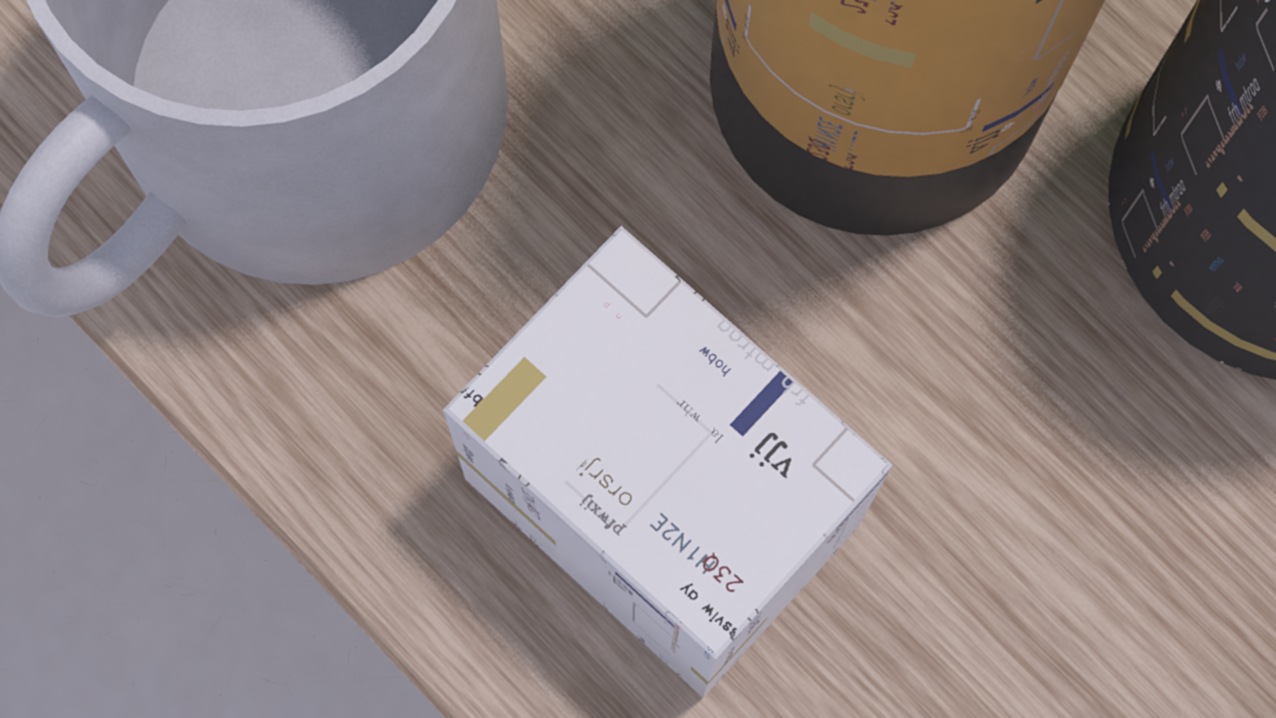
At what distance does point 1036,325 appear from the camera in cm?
50.0

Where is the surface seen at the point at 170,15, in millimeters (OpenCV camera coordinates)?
(-105, -78, 513)

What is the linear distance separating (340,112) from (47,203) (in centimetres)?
5.8

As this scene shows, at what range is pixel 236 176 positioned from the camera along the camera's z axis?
0.432 m

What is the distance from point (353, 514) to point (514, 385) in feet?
0.253

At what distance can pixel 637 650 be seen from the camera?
1.579 feet

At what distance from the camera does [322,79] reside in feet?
1.670

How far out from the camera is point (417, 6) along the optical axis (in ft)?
1.685

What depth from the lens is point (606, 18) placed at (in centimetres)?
51.8

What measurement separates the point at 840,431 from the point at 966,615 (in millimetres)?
78

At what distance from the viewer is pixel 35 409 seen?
1437 mm

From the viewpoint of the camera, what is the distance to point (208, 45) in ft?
1.676

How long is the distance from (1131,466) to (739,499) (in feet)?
0.369

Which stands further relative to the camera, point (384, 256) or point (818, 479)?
point (384, 256)

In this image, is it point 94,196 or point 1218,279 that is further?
point 94,196

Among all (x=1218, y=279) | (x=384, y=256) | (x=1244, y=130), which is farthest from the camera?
(x=384, y=256)

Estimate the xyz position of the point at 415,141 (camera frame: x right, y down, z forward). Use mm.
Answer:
(-44, -43, 444)

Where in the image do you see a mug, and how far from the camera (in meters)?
(267, 168), 0.427 meters
